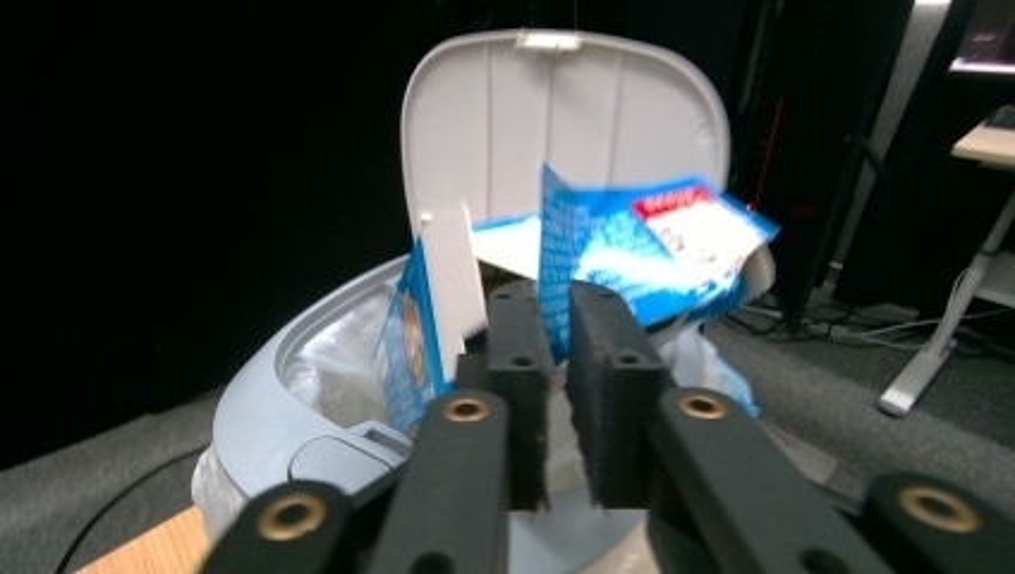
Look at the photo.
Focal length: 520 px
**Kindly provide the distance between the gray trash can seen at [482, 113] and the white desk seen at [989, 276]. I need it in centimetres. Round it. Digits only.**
186

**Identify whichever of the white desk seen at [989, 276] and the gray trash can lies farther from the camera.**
white desk

